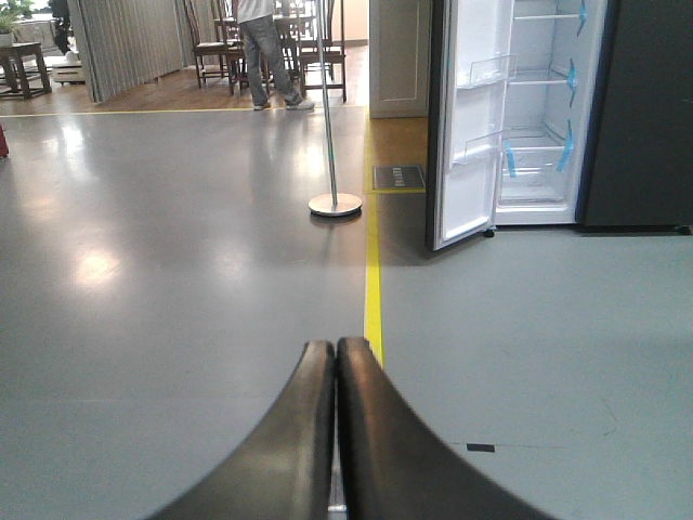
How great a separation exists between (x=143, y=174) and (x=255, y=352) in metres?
2.167

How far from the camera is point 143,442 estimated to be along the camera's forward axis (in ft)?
4.361

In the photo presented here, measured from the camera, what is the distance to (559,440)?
1276 millimetres

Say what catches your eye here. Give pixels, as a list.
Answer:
- person (261, 49)

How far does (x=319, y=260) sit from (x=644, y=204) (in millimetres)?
1357

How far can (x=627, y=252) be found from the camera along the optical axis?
211.8cm

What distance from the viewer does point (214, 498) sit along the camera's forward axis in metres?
0.063

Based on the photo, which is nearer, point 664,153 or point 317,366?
point 317,366

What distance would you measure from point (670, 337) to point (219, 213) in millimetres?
1990

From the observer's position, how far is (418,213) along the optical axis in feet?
8.509

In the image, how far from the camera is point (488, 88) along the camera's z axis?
1.978 metres

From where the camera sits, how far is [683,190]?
7.176 ft

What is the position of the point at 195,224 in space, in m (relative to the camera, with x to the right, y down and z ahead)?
(-0.677, -0.065, 2.622)

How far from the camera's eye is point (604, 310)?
5.779 feet

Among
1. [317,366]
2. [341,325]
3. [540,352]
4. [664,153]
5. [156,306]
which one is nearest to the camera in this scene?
[317,366]

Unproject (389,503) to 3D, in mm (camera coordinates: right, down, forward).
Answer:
(6, 30, 61)

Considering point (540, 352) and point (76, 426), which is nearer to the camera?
point (76, 426)

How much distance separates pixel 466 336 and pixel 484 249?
0.633m
